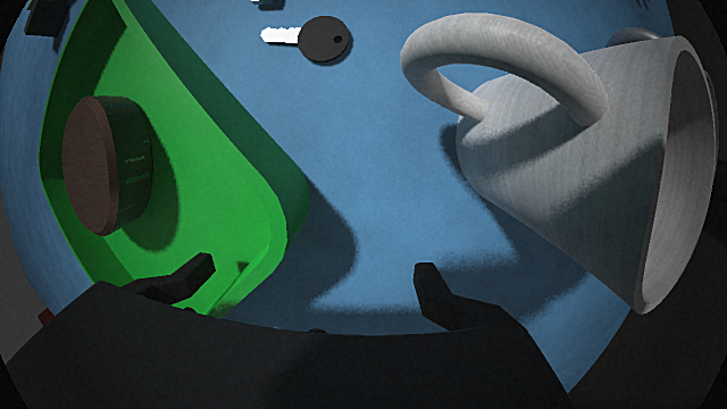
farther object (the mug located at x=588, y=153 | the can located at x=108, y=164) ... The can.
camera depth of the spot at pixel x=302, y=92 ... 4 inches.
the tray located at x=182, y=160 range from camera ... 4 inches.
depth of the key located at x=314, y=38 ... 4 inches.
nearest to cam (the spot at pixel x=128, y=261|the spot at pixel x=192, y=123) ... The spot at pixel x=192, y=123.
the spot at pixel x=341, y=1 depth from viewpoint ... 3 inches.
